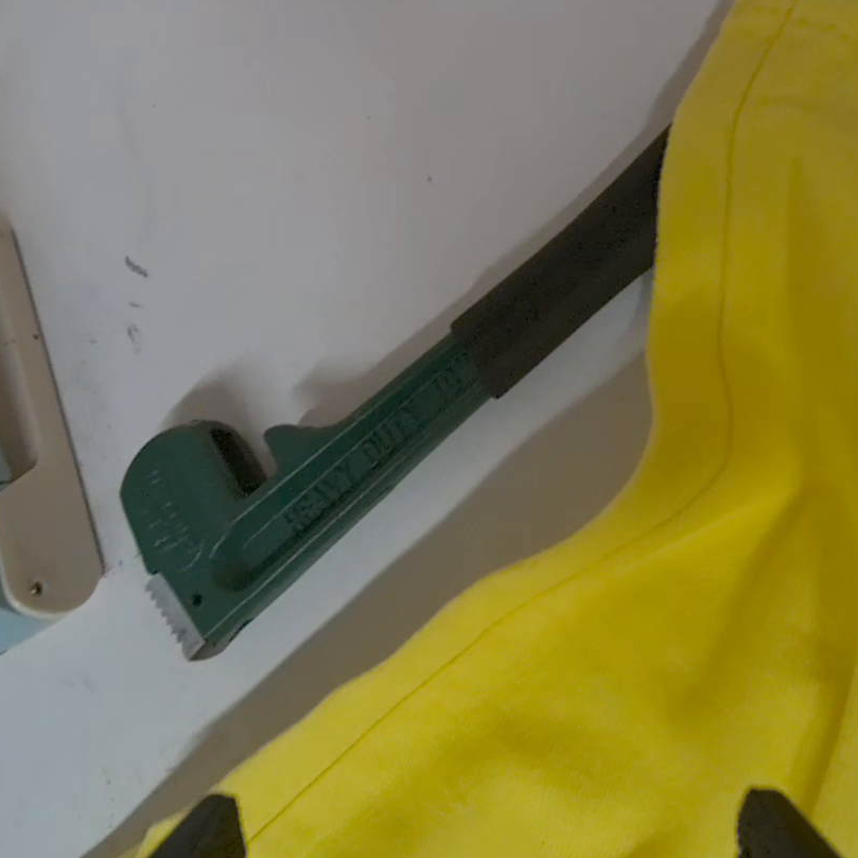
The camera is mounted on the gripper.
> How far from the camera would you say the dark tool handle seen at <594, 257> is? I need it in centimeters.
18.6
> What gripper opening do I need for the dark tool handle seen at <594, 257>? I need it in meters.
0.021
